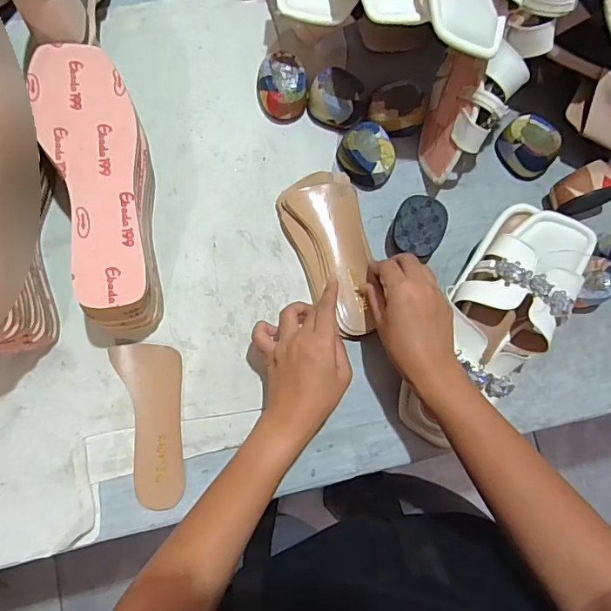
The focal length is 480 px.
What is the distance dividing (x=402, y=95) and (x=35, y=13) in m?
0.343

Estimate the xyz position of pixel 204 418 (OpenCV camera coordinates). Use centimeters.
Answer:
(-9.9, 11.0, 47.3)

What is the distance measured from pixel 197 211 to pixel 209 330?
125mm

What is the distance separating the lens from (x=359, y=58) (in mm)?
533

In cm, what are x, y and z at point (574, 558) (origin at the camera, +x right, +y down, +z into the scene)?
(18.1, 17.0, 32.5)

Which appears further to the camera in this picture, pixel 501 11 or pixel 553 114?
pixel 553 114

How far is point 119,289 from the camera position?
1.308ft

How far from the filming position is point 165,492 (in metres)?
0.456

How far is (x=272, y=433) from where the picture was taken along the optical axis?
1.278ft

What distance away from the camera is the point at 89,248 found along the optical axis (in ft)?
1.317

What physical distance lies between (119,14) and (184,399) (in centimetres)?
42.1

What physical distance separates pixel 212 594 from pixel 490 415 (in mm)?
241

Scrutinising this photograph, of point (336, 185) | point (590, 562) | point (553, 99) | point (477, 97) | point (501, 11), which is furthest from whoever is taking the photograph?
point (553, 99)

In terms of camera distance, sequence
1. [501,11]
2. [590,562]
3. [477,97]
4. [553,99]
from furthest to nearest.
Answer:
[553,99] > [477,97] > [501,11] > [590,562]

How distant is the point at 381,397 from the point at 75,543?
316 millimetres

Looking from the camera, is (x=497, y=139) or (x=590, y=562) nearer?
(x=590, y=562)

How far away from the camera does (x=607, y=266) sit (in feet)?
1.566

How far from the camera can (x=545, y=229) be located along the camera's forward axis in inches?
17.67

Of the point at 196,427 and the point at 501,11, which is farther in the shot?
the point at 196,427

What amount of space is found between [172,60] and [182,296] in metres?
0.258

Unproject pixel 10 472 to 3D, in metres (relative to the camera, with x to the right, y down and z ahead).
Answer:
(-0.276, 0.156, 0.452)

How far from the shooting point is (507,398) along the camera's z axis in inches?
19.30

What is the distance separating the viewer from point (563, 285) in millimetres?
431
